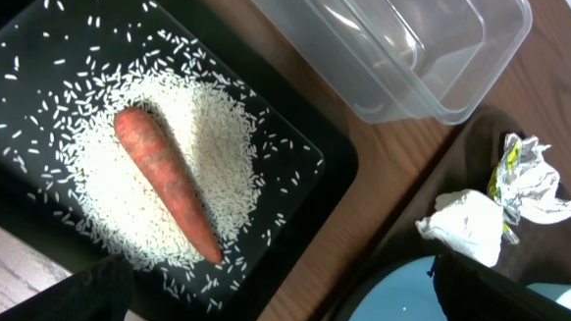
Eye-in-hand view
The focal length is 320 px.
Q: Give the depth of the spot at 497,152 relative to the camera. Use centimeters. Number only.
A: 36.1
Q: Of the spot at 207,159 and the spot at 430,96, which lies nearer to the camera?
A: spot at 430,96
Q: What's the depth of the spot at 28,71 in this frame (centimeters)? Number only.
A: 21.5
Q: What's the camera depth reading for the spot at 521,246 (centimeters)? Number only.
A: 36.9
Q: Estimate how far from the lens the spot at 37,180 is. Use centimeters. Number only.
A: 21.4
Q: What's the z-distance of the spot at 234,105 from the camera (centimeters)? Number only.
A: 26.2
